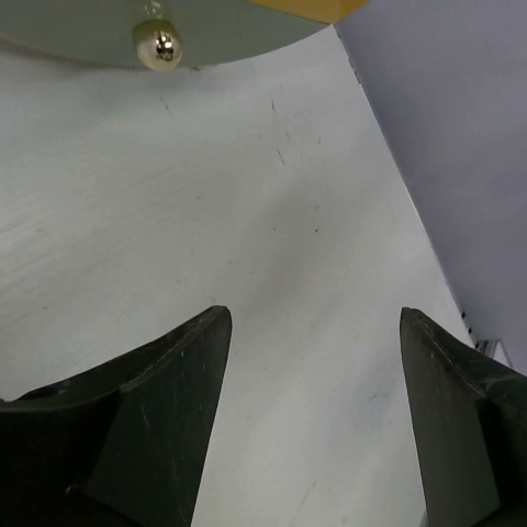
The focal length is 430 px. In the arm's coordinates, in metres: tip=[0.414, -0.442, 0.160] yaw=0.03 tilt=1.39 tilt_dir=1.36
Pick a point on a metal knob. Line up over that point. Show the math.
Metal knob: at (157, 41)
Going straight down, the gripper lands at: (122, 357)
Error right in the image ≈ -0.046 m, ignoring height (the point only appears right of the landing spot because of the viewpoint)
Error up in the image ≈ 0.135 m
Image right, in the arm's axes = (cos(yaw), sin(yaw)) = (cos(0.03), sin(0.03)) = (1.000, 0.030)
Image up, in the arm's axes = (-sin(yaw), cos(yaw)) = (-0.030, 1.000)
Move = error right * image right + error up * image up = -0.046 * (1.000, 0.030) + 0.135 * (-0.030, 1.000) = (-0.050, 0.134) m
New position = tip + move = (0.414, -0.442) + (-0.050, 0.134) = (0.364, -0.308) m
Distance to move = sqrt((-0.050)^2 + 0.134^2) = 0.143 m
Lined up to begin with (within 0.02 m)? 0.143 >= 0.02, so no
